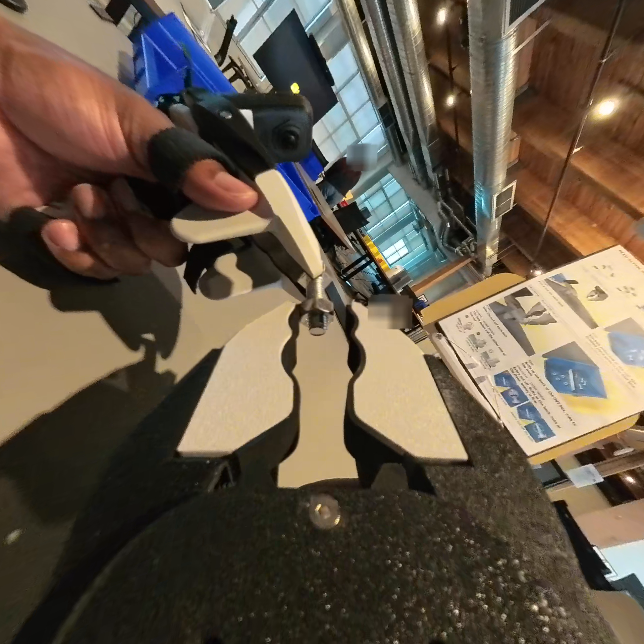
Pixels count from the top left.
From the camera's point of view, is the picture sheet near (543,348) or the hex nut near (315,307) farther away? picture sheet
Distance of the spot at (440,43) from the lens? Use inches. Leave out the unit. 153.7
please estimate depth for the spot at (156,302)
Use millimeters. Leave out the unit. 212
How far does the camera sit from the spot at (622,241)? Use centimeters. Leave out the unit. 338.1
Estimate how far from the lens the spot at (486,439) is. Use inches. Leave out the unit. 2.6
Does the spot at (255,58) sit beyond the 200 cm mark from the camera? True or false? true
